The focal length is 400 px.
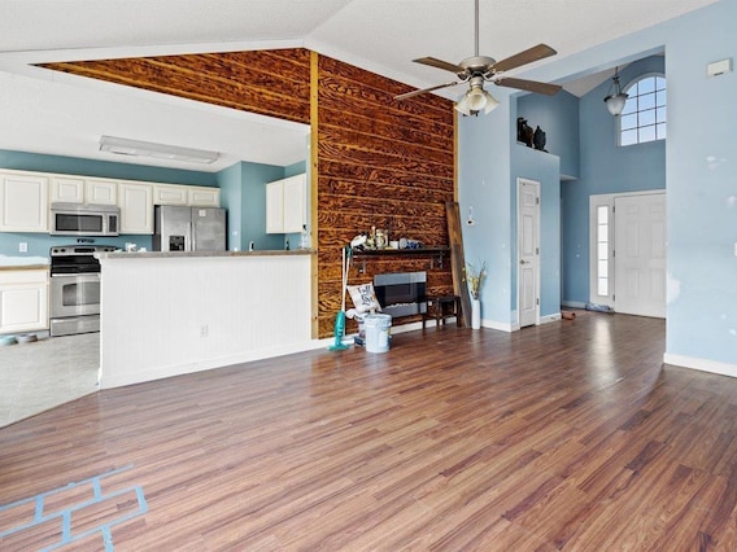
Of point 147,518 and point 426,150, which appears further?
point 426,150

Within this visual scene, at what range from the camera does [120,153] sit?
6045 mm

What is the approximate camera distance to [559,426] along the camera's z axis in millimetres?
2495

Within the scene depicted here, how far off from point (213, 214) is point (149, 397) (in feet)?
15.7

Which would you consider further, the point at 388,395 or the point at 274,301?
the point at 274,301

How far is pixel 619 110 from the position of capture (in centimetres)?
611

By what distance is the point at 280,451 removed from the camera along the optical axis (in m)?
2.26

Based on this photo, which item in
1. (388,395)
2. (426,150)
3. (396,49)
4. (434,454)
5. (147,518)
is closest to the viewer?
(147,518)

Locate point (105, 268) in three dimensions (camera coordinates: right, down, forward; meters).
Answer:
(-2.12, -0.06, 3.30)

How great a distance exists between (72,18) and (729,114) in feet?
17.1

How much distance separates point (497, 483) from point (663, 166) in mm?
6723

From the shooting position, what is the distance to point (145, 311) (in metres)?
3.51

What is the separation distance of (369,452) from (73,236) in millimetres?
6400

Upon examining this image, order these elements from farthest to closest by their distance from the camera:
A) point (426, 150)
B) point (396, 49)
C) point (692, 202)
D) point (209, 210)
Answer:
point (209, 210) > point (426, 150) > point (396, 49) > point (692, 202)

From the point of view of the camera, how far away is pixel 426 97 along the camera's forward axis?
5707 mm

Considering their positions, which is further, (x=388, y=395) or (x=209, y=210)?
(x=209, y=210)

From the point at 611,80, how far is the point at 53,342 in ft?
31.8

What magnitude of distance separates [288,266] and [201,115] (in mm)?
2136

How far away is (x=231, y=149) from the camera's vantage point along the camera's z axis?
249 inches

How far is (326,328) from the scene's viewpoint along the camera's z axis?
4691 millimetres

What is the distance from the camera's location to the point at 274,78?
4.24 m

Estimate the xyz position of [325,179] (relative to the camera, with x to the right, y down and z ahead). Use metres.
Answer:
(-0.49, -1.10, 4.61)

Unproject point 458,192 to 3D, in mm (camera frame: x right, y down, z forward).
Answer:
(1387, -1282, 6155)
